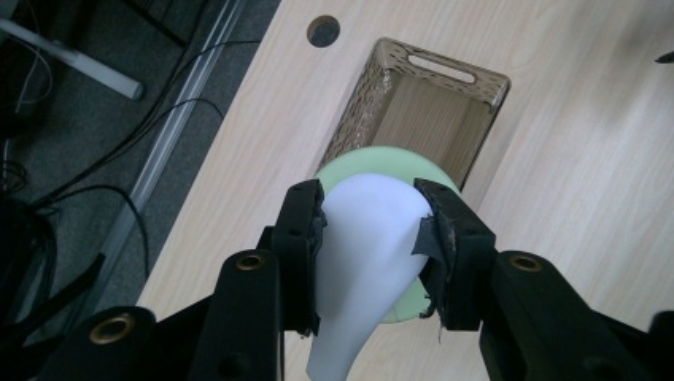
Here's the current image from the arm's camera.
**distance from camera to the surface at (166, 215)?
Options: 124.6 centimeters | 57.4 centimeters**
124.6 centimeters

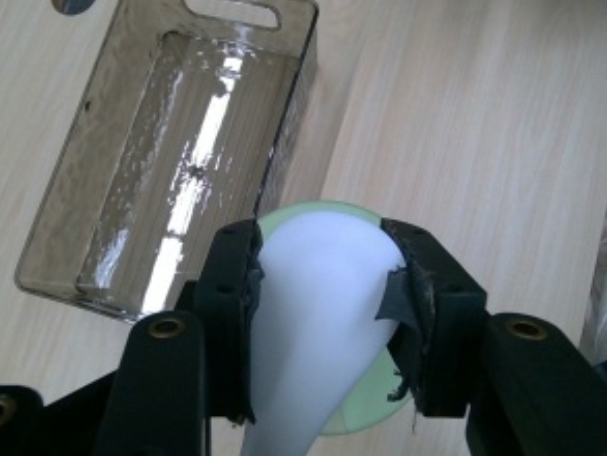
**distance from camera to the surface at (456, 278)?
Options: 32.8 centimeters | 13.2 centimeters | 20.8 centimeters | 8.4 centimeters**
8.4 centimeters

